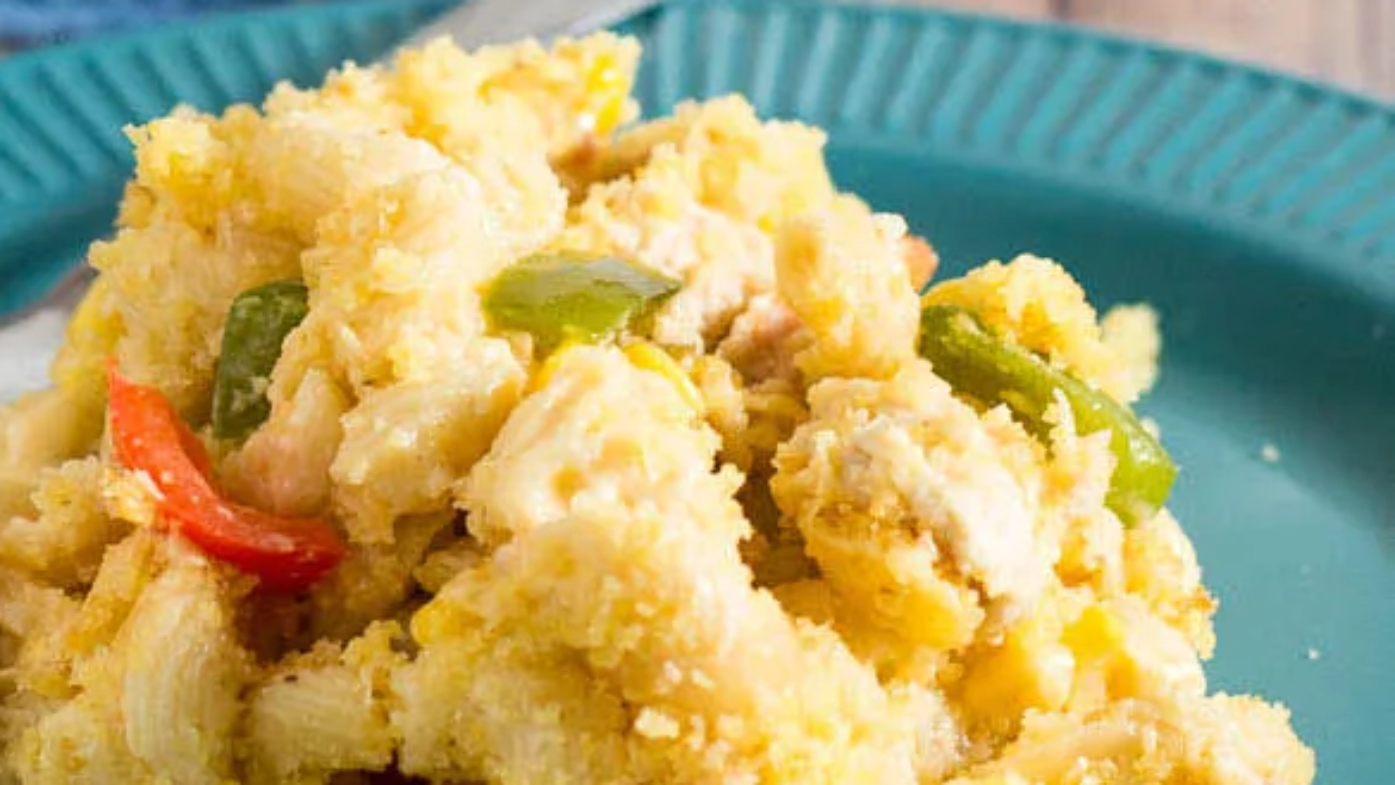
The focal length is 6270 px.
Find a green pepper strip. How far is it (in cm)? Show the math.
Location: (1040, 394)
Edges: (924, 313), (1169, 485)
Apparent size = sqrt((1169 - 924)^2 + (485 - 313)^2) = 299 px
Actual size ≈ 3.1 cm
Distance = focal length * actual size / apparent size = 6270 * 3.1 / 299 = 65.0 cm
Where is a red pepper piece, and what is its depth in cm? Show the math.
Location: (208, 504)
Edges: (113, 411), (313, 585)
Apparent size = sqrt((313 - 113)^2 + (585 - 411)^2) = 265 px
Actual size ≈ 2.7 cm
Distance = focal length * actual size / apparent size = 6270 * 2.7 / 265 = 63.9 cm
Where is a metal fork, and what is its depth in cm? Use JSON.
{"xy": [17, 349], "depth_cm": 71.8}
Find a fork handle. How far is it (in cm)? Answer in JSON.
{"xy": [528, 5], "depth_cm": 76.6}
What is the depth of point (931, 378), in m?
0.65
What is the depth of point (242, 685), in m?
0.63
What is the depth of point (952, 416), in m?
0.64
